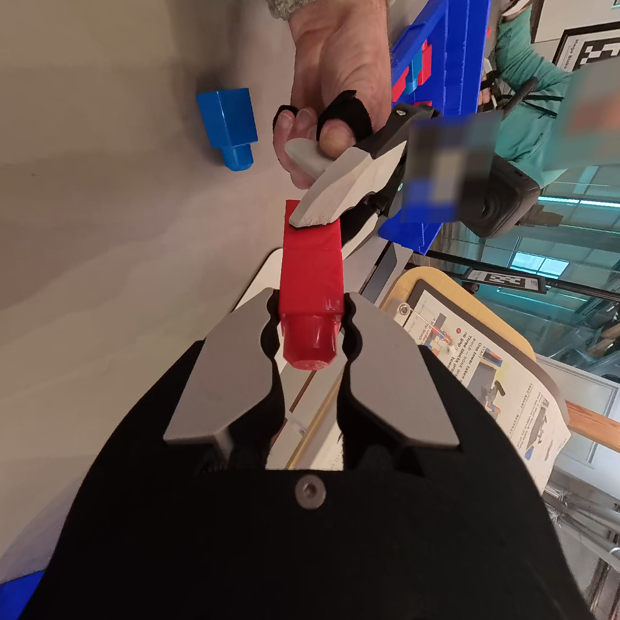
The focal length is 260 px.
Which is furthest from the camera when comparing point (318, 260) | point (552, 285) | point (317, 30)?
point (552, 285)

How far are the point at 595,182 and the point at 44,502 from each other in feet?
22.510

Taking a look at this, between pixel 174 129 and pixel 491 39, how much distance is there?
1.285 m

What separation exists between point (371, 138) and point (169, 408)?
0.161m

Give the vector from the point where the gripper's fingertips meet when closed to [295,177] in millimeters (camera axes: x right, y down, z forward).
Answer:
(-12, -104, 72)

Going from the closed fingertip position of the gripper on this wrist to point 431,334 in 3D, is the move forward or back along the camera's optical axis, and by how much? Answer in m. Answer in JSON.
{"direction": "forward", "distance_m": 0.155}

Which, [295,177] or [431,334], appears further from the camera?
[431,334]

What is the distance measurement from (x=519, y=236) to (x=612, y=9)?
114.40 inches

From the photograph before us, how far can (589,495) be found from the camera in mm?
2941

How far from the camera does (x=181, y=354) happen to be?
0.958 feet

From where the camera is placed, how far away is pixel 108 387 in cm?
24.5

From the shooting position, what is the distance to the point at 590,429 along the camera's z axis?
1.975 metres

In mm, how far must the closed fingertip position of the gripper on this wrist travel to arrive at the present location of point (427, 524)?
111

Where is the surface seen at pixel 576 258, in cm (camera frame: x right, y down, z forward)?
(458.1, -87.8, 446.5)

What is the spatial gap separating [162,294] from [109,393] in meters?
0.106

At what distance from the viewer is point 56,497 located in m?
0.244

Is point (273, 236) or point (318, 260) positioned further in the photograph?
point (273, 236)

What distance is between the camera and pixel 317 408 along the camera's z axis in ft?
2.110

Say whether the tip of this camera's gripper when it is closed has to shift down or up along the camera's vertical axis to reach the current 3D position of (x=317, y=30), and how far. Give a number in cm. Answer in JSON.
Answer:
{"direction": "up", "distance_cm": 19.1}

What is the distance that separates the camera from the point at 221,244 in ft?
0.923

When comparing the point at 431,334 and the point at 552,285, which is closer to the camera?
the point at 431,334

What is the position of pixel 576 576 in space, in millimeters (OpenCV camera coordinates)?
(2965, 2961, 2893)

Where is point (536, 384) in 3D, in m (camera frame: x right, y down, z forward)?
(0.292, 0.096, 0.335)

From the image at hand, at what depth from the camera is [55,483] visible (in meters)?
0.240

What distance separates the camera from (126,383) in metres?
0.256

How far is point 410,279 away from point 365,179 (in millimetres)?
178

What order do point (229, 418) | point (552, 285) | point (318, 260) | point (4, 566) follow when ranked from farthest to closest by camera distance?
1. point (552, 285)
2. point (4, 566)
3. point (318, 260)
4. point (229, 418)
